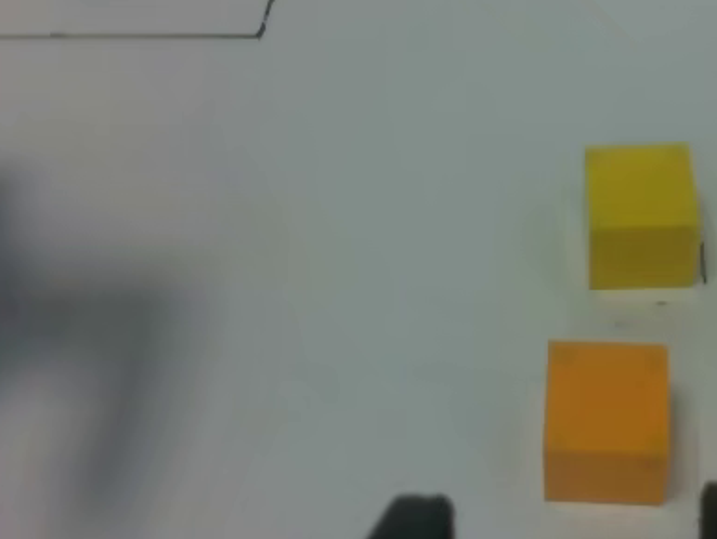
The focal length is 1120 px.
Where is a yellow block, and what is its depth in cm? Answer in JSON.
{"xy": [641, 216], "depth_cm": 40.8}
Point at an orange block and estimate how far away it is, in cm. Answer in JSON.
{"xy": [608, 419], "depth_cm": 36.0}
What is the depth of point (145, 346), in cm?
42.2
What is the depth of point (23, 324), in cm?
43.0
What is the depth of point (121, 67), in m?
0.515
